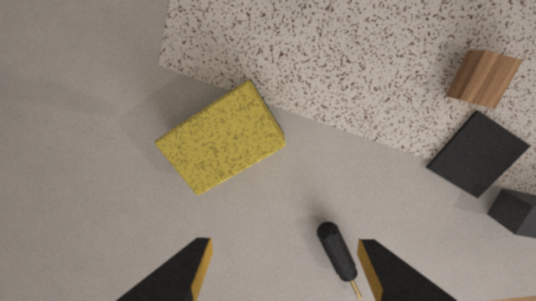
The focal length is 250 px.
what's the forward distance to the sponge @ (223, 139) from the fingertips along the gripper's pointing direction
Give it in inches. 4
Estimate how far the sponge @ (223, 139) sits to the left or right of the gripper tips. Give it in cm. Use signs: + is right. -5
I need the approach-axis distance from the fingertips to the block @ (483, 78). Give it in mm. 110
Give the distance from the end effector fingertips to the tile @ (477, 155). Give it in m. 0.22
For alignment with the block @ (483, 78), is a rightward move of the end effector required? Yes
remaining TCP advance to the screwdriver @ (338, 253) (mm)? 107
